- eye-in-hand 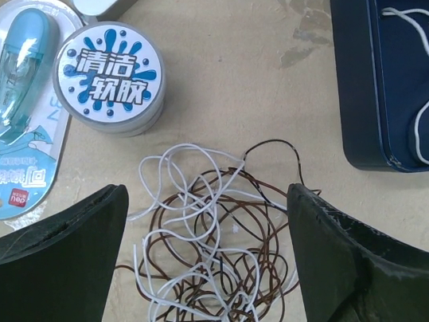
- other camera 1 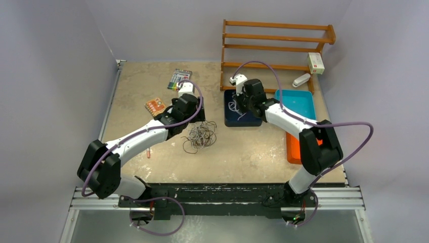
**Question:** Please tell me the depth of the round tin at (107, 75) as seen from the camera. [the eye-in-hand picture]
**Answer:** 19.9 cm

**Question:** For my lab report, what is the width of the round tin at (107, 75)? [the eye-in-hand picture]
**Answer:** 6.2 cm

